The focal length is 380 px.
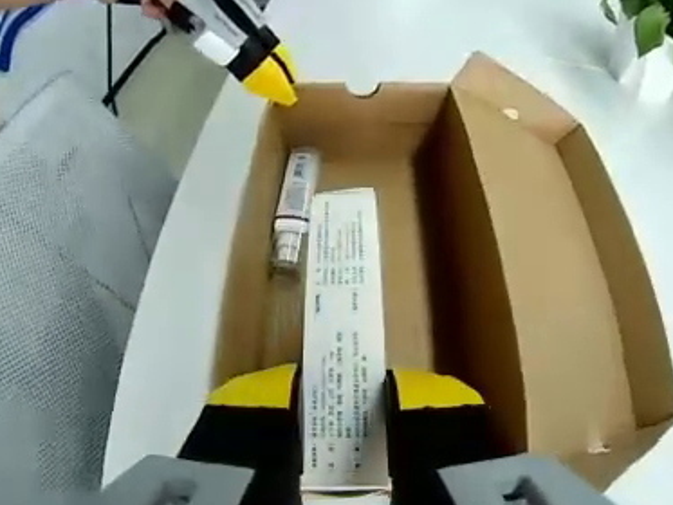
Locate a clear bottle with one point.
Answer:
(291,208)

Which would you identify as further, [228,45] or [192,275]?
[192,275]

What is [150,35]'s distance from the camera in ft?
6.30

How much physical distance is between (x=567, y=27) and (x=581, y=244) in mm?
556

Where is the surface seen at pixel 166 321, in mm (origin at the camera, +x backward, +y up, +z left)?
(-284, -59, 137)

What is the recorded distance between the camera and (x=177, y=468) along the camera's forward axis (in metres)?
0.06

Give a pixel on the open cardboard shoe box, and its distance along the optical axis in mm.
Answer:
(489,266), 218 mm

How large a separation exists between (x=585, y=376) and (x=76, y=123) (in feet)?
1.41

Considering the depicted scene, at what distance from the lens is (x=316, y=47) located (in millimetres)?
484

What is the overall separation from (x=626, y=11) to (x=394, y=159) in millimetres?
439

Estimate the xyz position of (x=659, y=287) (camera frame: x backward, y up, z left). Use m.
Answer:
(-0.273, -0.048, -0.315)

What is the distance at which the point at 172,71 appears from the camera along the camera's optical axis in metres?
1.87

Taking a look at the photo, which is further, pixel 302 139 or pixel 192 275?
pixel 302 139

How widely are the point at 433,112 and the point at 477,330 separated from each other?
190 mm

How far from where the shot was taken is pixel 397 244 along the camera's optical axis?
0.31 m

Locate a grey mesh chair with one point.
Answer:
(2, 354)

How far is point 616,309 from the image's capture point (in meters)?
0.25

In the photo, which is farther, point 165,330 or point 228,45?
point 165,330

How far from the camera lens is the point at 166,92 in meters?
1.76

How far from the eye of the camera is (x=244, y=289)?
0.23m

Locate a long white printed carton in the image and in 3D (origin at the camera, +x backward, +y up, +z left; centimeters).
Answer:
[345,320], at (-13.0, -2.4, -0.3)
